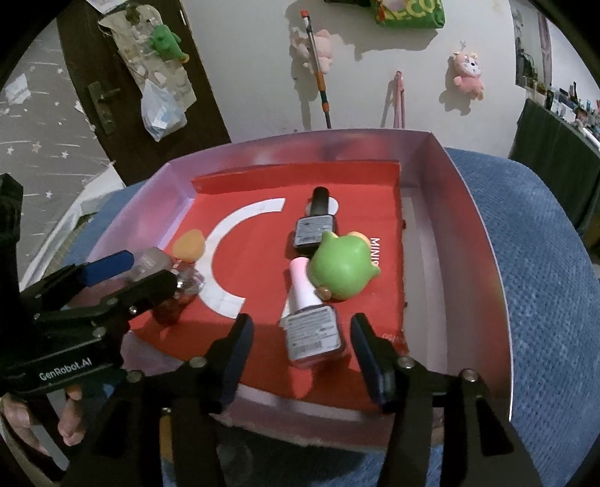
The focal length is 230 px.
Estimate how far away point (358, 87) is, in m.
0.90
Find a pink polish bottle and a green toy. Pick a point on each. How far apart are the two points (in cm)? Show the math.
Pink polish bottle: at (313, 335), depth: about 12.6 cm
Green toy: at (340, 269), depth: about 13.7 cm
Offset across the image: about 4.1 cm
Depth offset = 13.7 - 12.6 = 1.1 cm
Total distance = sqrt(offset across the image^2 + depth offset^2) = sqrt(4.1^2 + 1.1^2) = 4.2 cm
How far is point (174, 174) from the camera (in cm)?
26.2
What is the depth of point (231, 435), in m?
0.11
